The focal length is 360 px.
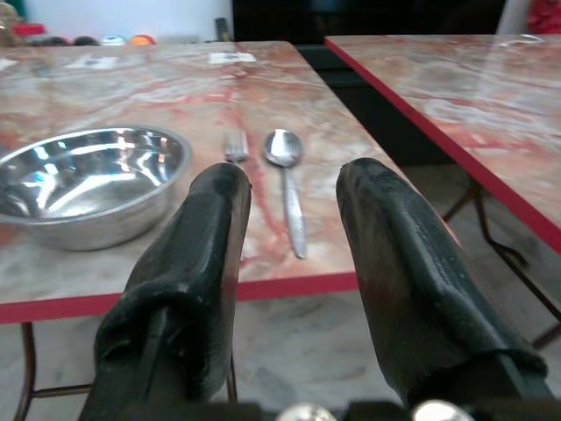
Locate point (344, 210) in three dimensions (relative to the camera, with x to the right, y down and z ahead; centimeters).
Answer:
(1.9, 0.2, 10.1)

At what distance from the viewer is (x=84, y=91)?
575 millimetres

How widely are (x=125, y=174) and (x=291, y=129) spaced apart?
8.26 inches

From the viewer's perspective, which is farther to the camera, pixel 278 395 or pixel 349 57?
pixel 278 395

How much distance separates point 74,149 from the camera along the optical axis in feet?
0.994

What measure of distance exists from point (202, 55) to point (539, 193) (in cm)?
72.6

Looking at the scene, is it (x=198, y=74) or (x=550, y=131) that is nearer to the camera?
(x=550, y=131)

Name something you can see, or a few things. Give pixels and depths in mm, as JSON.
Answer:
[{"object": "bowl", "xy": [83, 179], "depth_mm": 300}]

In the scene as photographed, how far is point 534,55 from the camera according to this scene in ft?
2.610

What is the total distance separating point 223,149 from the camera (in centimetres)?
39.0

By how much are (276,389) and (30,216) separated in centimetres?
80.9

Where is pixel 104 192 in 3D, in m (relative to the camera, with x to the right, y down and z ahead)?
(-0.143, -0.010, 0.296)

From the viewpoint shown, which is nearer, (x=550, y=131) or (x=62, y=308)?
(x=62, y=308)

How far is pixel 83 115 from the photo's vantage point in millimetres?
482

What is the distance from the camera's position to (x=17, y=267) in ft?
0.785

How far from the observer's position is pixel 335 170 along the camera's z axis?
0.353 m

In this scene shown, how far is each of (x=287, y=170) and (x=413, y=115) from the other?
243 mm

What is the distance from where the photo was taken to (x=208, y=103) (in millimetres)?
524
